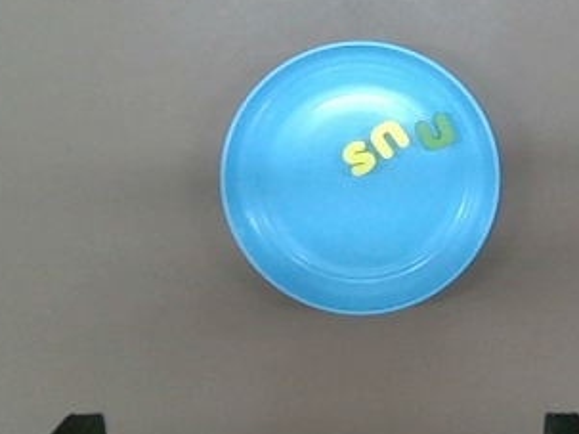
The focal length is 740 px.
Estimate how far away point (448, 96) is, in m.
0.527
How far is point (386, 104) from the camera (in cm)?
53.5
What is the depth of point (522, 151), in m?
0.545
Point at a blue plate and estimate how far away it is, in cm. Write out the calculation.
Pixel: (362, 161)
Edge pixels: (222, 178), (499, 178)
Size in pixels = 499 - 222 = 277 px
Actual size ≈ 19.6 cm
Distance = focal length × actual size / size in pixels = 740 × 19.6 / 277 = 52.4 cm
